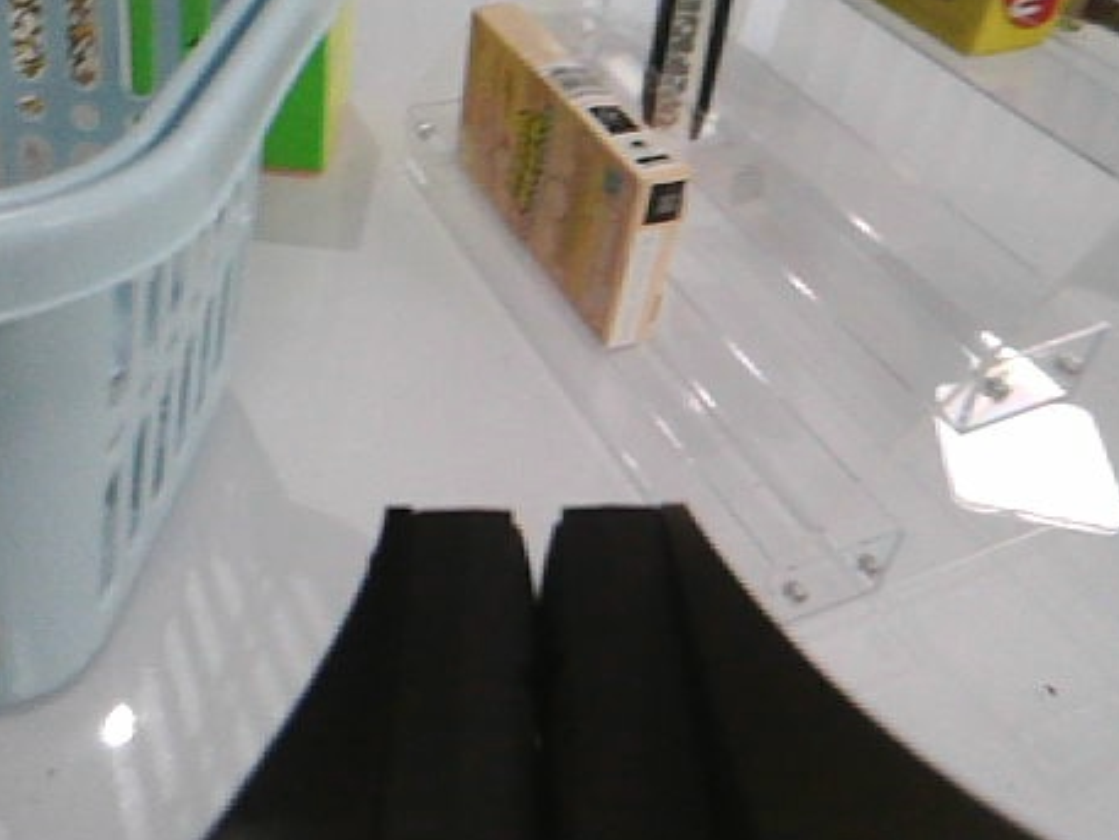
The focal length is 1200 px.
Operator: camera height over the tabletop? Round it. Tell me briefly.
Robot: The camera is 13 in above the tabletop.
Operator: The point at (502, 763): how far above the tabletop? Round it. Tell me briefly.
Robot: Relative to the tabletop, the height of the point at (502, 763) is 10 in.
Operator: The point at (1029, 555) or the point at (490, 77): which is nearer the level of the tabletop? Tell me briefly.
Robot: Of the point at (1029, 555) and the point at (490, 77), the point at (1029, 555) is lower.
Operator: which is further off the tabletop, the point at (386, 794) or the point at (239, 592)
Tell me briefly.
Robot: Of the point at (386, 794) and the point at (239, 592), the point at (386, 794) is higher.
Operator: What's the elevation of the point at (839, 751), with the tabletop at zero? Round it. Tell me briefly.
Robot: Relative to the tabletop, the height of the point at (839, 751) is 10 in.
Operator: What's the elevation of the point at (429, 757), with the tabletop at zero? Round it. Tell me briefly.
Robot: Relative to the tabletop, the height of the point at (429, 757) is 10 in.
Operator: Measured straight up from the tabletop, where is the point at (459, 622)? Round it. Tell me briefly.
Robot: Relative to the tabletop, the height of the point at (459, 622) is 9 in.
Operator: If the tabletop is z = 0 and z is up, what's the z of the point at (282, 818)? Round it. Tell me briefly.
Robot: Relative to the tabletop, the height of the point at (282, 818) is 10 in.
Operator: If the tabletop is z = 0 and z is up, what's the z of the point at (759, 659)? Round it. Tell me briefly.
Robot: Relative to the tabletop, the height of the point at (759, 659) is 10 in.
